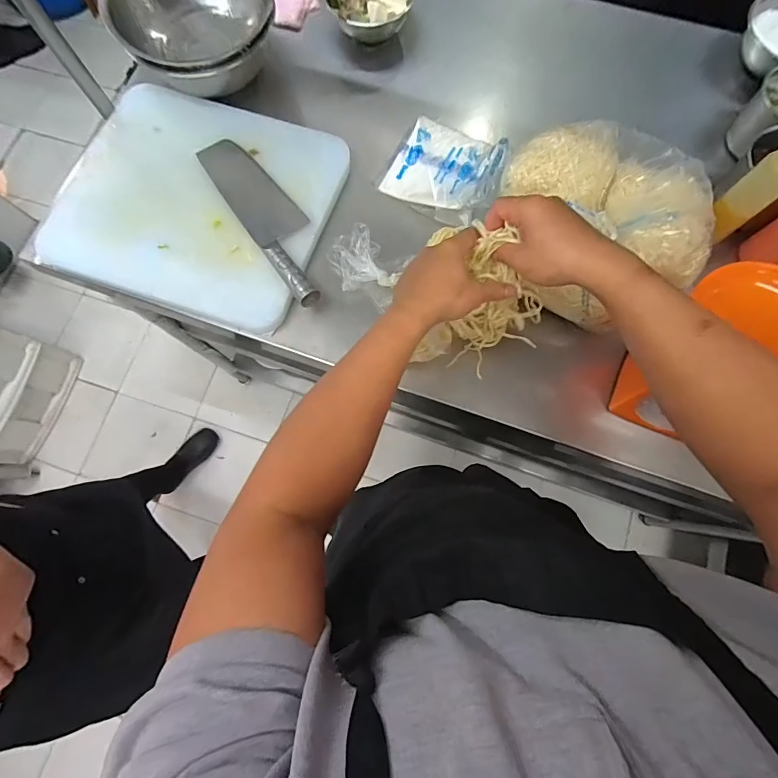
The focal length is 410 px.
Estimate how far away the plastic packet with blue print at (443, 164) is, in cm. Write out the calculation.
Endpoints: (399, 145), (496, 194)
Physical size ~ 17.0 cm
Size in pixels = sqrt((496 - 399)**2 + (194 - 145)**2) = 109 px
Depth = focal length * physical size / size in pixels = 410 * 17.0 / 109 = 63.9 cm
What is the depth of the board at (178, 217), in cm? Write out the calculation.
Endpoints: (72, 167), (315, 250)
Physical size ~ 39.1 cm
Size in pixels = sqrt((315 - 72)**2 + (250 - 167)**2) = 257 px
Depth = focal length * physical size / size in pixels = 410 * 39.1 / 257 = 62.4 cm
